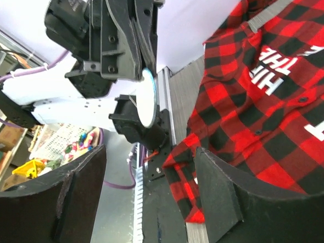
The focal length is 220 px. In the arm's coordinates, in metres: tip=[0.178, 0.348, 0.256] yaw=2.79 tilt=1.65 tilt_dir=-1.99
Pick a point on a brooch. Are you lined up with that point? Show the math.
Brooch: at (146, 100)
Going straight down, the gripper lands at: (266, 239)
Error right in the picture ≈ 0.013 m (measured in the arm's xy plane; from this camera angle, the point appears left of the landing spot)
Error up in the picture ≈ 0.028 m
Picture right, in the arm's axes = (cos(yaw), sin(yaw)) = (cos(2.79), sin(2.79)) = (-0.939, 0.344)
Picture up, in the arm's axes = (-sin(yaw), cos(yaw)) = (-0.344, -0.939)
Move = error right * picture right + error up * picture up = 0.013 * (-0.939, 0.344) + 0.028 * (-0.344, -0.939) = (-0.022, -0.022) m
Goal = tip + move = (0.178, 0.348) + (-0.022, -0.022) = (0.156, 0.326) m
Distance to move = sqrt((-0.022)^2 + (-0.022)^2) = 0.031 m
Lined up (within 0.02 m)? 0.031 >= 0.02, so no
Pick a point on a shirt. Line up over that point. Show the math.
Shirt: at (262, 92)
Going straight down, the gripper lands at: (266, 239)
Error right in the picture ≈ 0.085 m
Error up in the picture ≈ 0.235 m
Picture right, in the arm's axes = (cos(yaw), sin(yaw)) = (cos(2.79), sin(2.79)) = (-0.939, 0.344)
Picture up, in the arm's axes = (-sin(yaw), cos(yaw)) = (-0.344, -0.939)
Move = error right * picture right + error up * picture up = 0.085 * (-0.939, 0.344) + 0.235 * (-0.344, -0.939) = (-0.161, -0.191) m
Goal = tip + move = (0.178, 0.348) + (-0.161, -0.191) = (0.017, 0.157) m
Distance to move = sqrt((-0.161)^2 + (-0.191)^2) = 0.250 m
Lined up before moving (within 0.02 m)? 0.250 >= 0.02, so no
